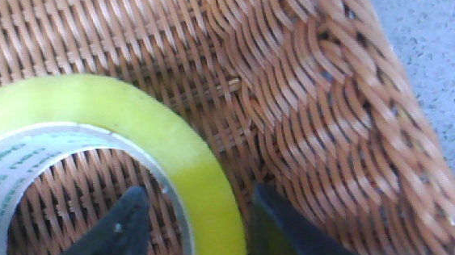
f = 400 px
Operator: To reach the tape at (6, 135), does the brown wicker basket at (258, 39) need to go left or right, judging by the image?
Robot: left
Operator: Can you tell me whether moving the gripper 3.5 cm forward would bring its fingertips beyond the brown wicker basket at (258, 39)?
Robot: no
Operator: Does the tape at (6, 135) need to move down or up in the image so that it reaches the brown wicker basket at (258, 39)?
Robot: up
